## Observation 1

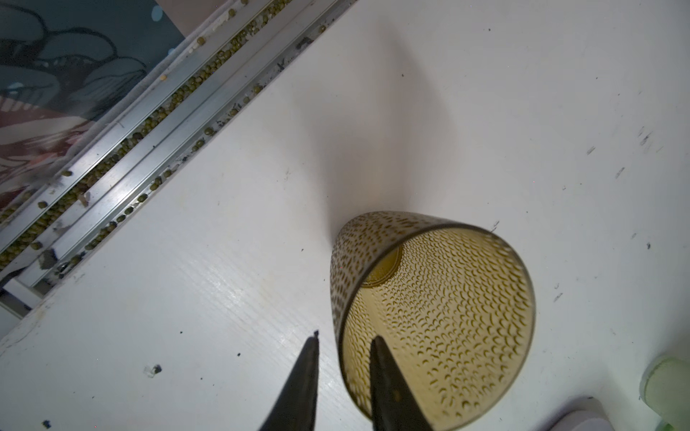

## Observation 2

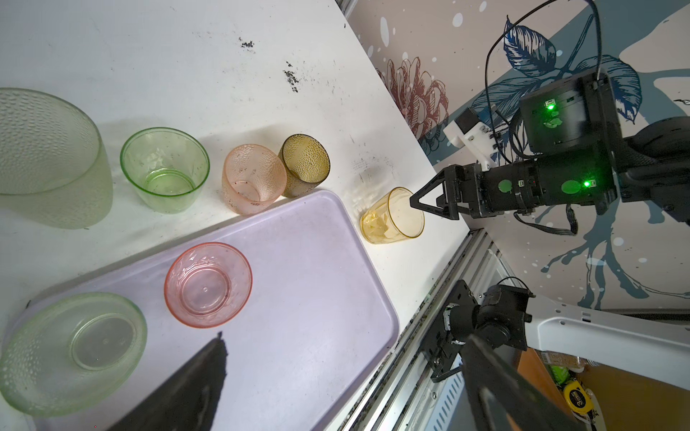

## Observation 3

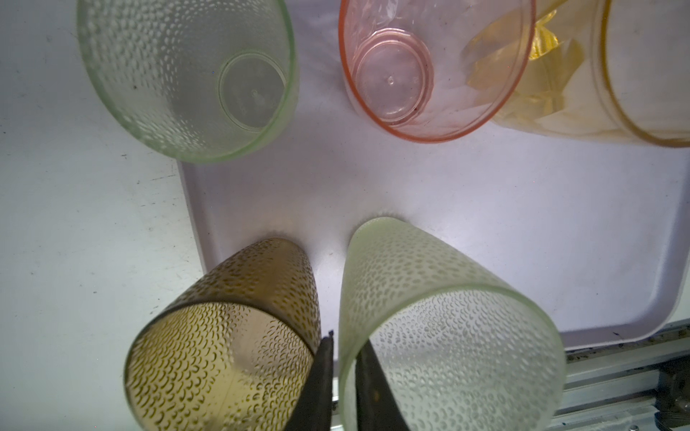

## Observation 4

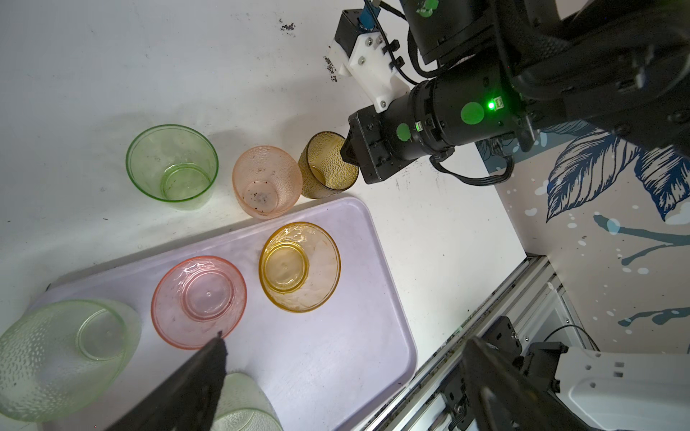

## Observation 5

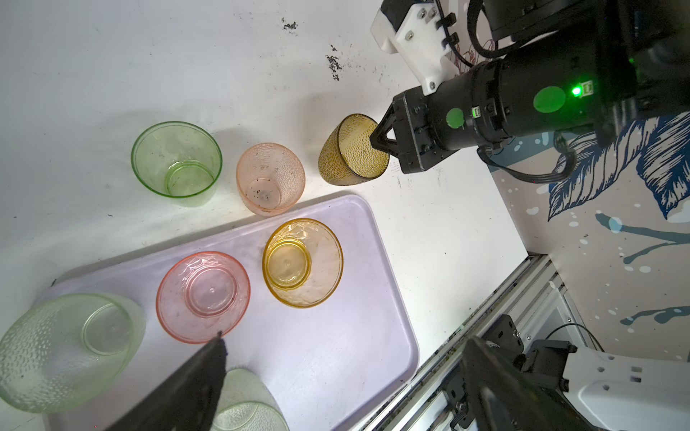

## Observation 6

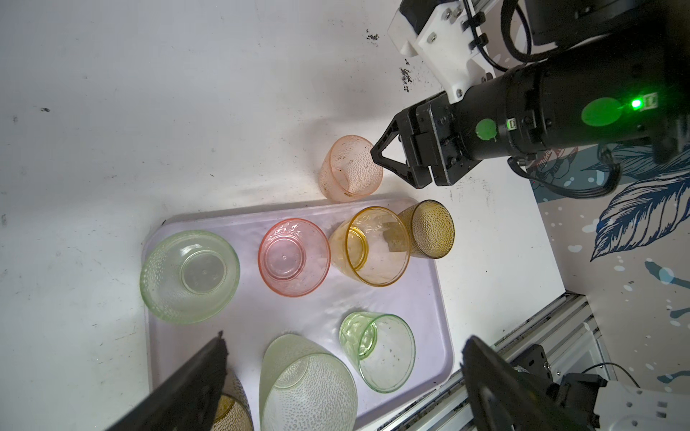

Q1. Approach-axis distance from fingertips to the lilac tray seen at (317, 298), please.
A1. The lilac tray seen at (317, 298): 17.9cm.

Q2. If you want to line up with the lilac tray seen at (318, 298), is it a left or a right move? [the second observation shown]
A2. I'd say left.

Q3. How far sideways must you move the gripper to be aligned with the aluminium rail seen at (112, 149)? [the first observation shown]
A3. About 17.3cm left.

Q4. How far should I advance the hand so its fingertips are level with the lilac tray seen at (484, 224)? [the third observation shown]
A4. Roughly 10.2cm.

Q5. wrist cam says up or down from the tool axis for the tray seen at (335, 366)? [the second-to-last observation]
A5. I'd say down.

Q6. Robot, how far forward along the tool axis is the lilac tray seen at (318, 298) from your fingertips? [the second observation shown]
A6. 20.9cm in the pointing direction.

